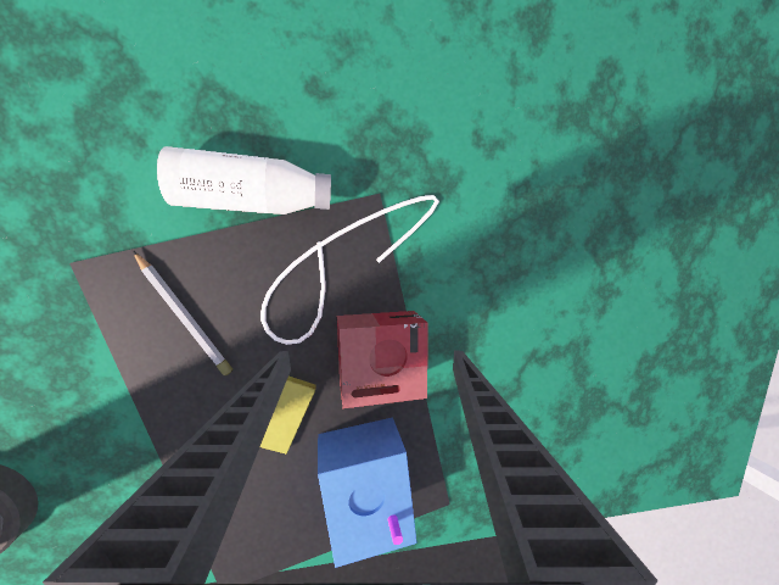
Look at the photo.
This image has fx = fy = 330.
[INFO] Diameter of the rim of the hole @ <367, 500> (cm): 3.6
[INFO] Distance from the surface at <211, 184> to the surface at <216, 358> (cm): 16.1
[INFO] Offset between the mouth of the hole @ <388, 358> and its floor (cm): 0.6
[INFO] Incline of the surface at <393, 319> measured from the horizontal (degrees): 89
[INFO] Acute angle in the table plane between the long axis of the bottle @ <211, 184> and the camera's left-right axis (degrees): 4
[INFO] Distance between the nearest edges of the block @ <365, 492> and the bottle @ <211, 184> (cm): 23.4
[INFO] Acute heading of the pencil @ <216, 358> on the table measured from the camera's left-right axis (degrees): 61
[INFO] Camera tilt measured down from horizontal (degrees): 74
